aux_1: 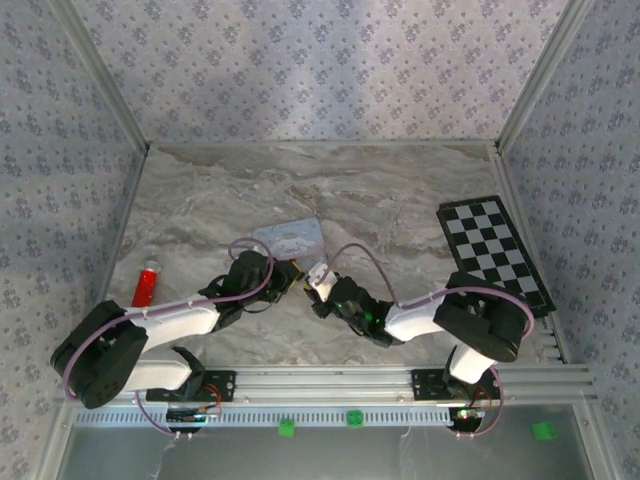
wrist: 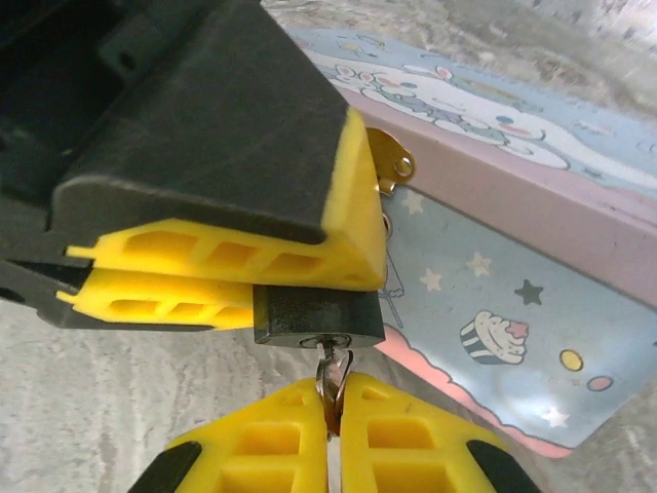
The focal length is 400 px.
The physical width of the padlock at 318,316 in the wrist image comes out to 12mm.
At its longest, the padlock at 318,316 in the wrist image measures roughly 28mm.
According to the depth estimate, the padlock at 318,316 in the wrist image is 84mm from the camera.
